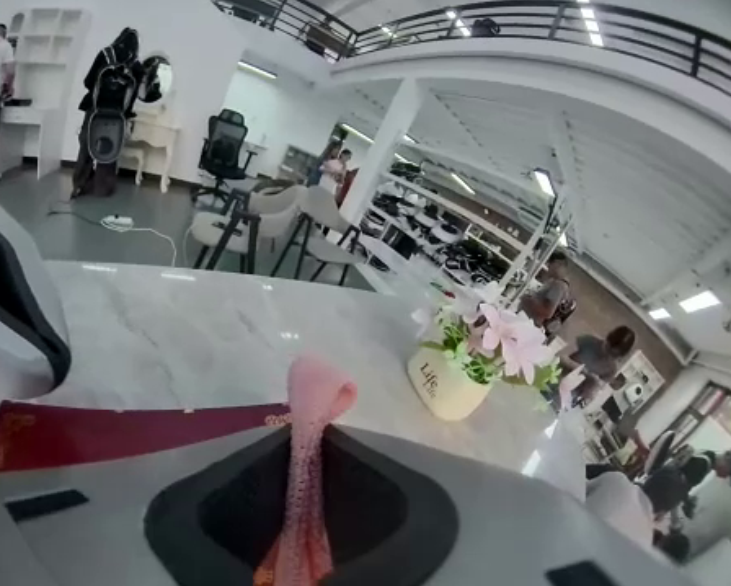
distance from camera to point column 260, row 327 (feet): 1.0
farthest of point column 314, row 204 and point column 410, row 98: point column 410, row 98
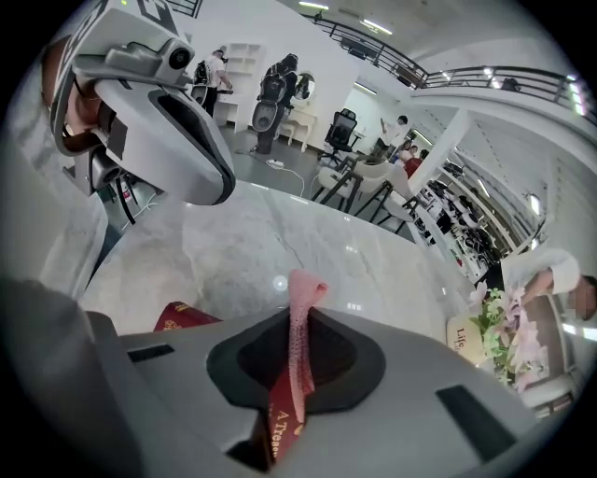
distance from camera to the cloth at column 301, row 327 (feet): 0.3
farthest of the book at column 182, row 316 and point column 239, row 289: point column 239, row 289
